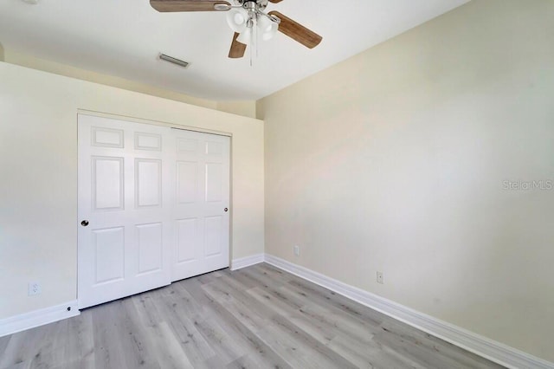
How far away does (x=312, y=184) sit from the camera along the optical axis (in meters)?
3.11

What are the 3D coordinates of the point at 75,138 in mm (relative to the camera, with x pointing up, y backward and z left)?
(479, -2344, 2080)

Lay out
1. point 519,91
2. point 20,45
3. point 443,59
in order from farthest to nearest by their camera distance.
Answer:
point 20,45
point 443,59
point 519,91

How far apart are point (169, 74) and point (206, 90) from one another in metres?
0.60

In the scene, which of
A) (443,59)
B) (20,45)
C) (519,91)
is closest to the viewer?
(519,91)

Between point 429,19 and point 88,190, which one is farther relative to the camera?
point 88,190

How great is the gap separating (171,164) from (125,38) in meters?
1.40

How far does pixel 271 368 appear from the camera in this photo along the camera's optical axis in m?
1.66

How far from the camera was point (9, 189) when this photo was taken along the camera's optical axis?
2.05 meters

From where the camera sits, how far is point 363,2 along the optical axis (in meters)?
1.82

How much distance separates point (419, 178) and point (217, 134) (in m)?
2.69

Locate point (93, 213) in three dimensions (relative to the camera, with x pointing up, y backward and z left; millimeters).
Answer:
(-316, -2469, 1993)

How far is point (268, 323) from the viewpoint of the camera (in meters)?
2.19

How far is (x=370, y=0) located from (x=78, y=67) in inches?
133

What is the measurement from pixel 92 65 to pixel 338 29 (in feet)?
9.58

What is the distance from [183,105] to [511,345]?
13.1 ft

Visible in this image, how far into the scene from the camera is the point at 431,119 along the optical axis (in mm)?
2066

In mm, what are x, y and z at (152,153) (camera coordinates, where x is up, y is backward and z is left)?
(386, -2848, 1560)

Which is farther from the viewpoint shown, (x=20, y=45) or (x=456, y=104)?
(x=20, y=45)

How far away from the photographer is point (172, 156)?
302 centimetres

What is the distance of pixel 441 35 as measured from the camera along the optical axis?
1992mm

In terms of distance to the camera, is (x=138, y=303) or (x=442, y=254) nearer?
(x=442, y=254)

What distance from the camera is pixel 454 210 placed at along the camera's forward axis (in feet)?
6.37
